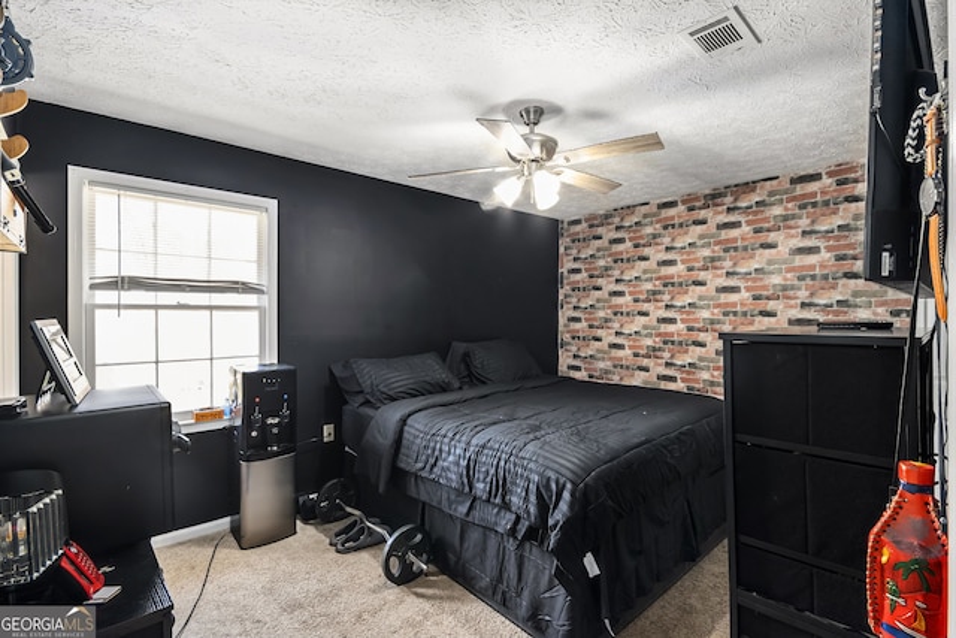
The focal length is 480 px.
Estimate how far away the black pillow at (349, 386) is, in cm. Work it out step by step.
Edges: (337, 361), (359, 406)
True span ~ 36.6 cm
Apparent span = sqrt((359 - 337)**2 + (406 - 361)**2) = 50 px
Distance = focal length * true span / apparent span = 480 * 36.6 / 50 = 351.4 cm
